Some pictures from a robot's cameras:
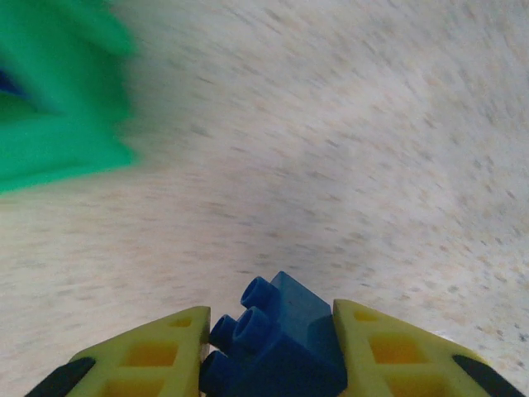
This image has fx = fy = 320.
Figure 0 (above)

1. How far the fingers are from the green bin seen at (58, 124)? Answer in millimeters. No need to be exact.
91mm
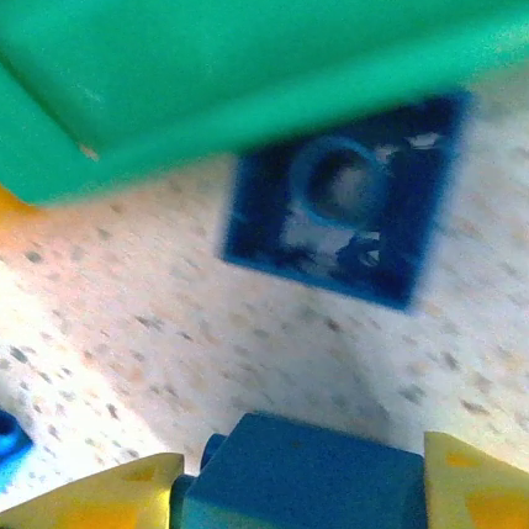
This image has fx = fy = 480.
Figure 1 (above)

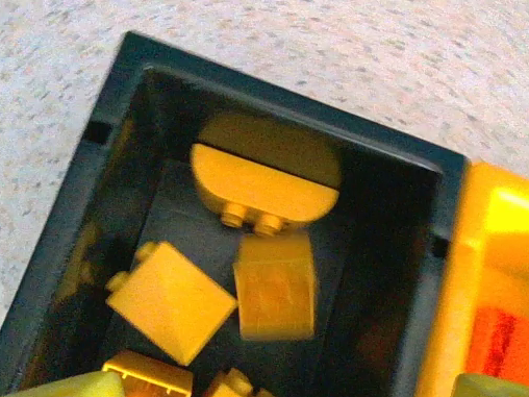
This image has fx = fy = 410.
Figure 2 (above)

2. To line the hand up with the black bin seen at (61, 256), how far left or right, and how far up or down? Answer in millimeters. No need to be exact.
left: 62mm, then up: 20mm
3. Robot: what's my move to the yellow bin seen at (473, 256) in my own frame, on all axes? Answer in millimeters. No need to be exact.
right: 61mm, then up: 9mm, then forward: 50mm
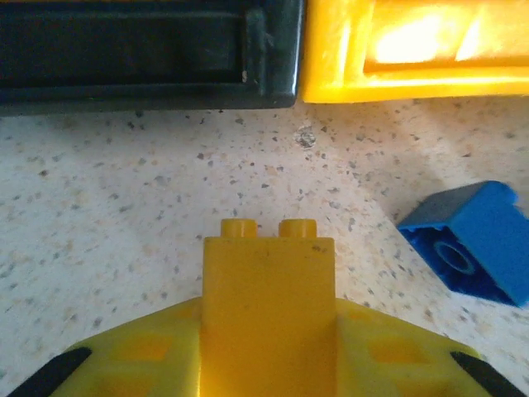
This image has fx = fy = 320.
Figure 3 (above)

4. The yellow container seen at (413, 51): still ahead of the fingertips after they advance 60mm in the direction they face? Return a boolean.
false
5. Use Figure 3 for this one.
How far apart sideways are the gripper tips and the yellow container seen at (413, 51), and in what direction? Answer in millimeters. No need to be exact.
right: 38mm
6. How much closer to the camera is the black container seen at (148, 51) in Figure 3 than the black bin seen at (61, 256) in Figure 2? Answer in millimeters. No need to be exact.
26mm
